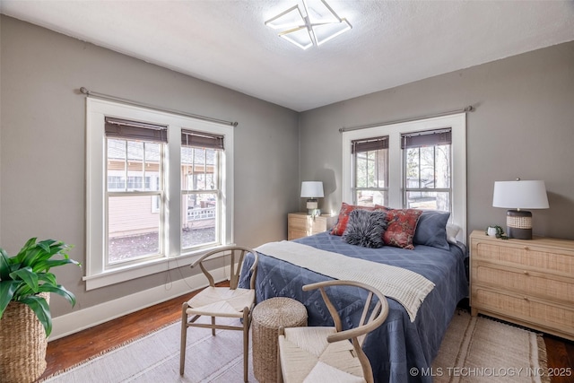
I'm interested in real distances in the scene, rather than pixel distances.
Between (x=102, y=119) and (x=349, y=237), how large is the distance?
2.75 m

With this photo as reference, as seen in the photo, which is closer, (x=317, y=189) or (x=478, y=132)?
(x=478, y=132)

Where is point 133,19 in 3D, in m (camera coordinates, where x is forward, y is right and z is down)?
(2.04, -1.24, -1.39)

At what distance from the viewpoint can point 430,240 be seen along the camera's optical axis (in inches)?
102

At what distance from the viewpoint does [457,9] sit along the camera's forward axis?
6.26ft

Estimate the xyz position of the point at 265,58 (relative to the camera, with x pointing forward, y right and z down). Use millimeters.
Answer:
(2656, -222, -1398)

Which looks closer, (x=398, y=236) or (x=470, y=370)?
(x=470, y=370)

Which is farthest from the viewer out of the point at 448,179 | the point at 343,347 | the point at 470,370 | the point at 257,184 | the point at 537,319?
the point at 257,184

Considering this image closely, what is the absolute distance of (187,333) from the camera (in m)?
2.25

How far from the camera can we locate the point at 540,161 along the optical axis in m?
2.50

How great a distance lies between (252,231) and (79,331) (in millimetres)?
2163

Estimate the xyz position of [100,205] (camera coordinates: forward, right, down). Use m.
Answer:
(2.44, -1.80, 0.14)

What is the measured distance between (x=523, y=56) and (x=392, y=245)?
235 cm

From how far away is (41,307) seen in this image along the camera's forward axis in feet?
5.24

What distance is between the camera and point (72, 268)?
2.30 m

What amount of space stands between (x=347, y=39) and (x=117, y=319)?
346cm

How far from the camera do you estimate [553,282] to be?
2.12m

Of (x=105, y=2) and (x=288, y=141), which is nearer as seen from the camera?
(x=105, y=2)

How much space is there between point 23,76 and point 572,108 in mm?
4831

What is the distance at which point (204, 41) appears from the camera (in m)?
2.34

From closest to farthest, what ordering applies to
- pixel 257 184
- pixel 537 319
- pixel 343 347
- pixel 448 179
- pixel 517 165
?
pixel 343 347 < pixel 537 319 < pixel 517 165 < pixel 448 179 < pixel 257 184

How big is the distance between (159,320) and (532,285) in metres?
3.45

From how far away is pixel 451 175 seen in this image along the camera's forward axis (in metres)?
3.04
